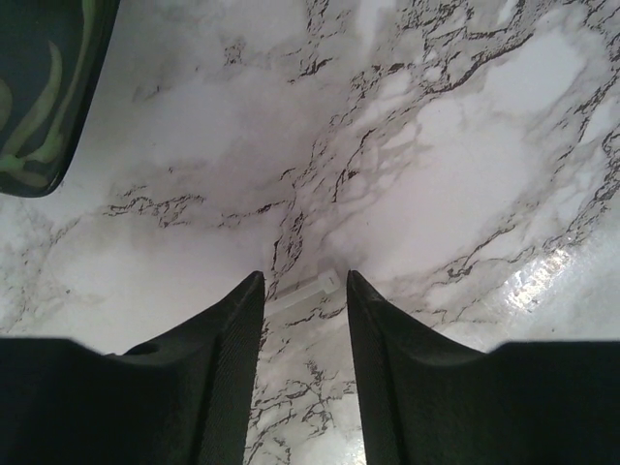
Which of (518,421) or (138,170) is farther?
(138,170)

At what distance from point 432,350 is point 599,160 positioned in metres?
0.113

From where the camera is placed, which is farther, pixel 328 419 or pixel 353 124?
pixel 328 419

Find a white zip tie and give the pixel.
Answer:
[308, 291]

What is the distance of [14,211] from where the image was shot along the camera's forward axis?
0.514 feet

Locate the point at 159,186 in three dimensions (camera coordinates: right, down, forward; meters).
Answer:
(-0.060, -0.019, 0.150)

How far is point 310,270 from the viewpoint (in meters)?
0.154

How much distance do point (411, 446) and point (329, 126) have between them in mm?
108

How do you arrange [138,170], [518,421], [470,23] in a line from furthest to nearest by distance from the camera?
[138,170]
[470,23]
[518,421]

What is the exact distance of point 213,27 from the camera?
0.134 metres

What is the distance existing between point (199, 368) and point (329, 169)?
0.320ft

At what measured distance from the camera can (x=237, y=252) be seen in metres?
0.154

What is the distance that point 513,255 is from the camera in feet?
0.482

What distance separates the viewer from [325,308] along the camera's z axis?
15.8 cm

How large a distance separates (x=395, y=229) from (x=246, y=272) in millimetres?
62

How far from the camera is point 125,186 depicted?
0.151m

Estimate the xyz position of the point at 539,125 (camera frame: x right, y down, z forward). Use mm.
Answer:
(81, -39, 135)

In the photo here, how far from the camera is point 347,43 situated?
133 mm
